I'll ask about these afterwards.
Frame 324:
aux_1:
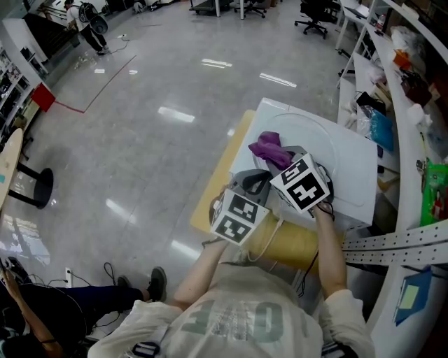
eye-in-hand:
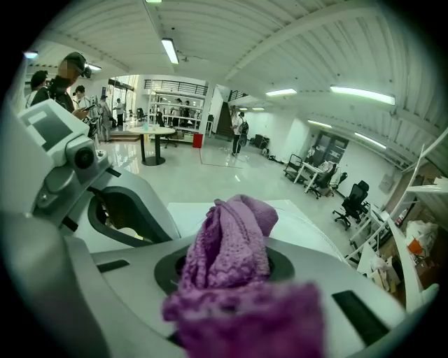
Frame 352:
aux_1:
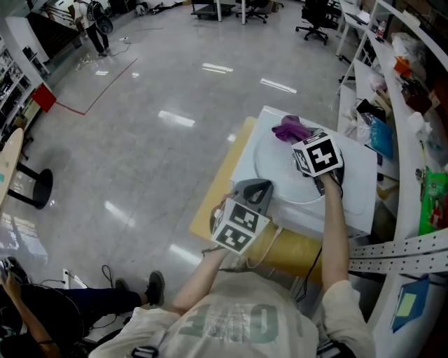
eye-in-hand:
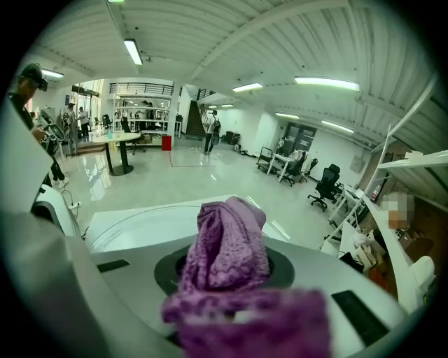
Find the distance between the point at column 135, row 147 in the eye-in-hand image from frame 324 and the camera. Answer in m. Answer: 2.70
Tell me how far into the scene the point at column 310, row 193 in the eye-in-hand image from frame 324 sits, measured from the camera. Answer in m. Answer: 2.86
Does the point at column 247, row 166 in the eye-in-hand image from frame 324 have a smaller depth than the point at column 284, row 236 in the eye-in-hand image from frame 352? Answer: No
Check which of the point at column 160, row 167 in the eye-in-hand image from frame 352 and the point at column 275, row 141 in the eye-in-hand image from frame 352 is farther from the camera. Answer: point at column 275, row 141 in the eye-in-hand image from frame 352
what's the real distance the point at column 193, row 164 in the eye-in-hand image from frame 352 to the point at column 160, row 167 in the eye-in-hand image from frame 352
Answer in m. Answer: 0.89
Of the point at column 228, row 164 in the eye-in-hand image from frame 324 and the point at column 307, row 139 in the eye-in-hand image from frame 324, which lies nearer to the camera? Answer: point at column 228, row 164 in the eye-in-hand image from frame 324
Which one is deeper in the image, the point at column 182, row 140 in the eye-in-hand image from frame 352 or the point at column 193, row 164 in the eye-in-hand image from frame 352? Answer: point at column 182, row 140 in the eye-in-hand image from frame 352
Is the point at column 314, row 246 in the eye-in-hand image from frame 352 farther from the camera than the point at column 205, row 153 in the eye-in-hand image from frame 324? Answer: No
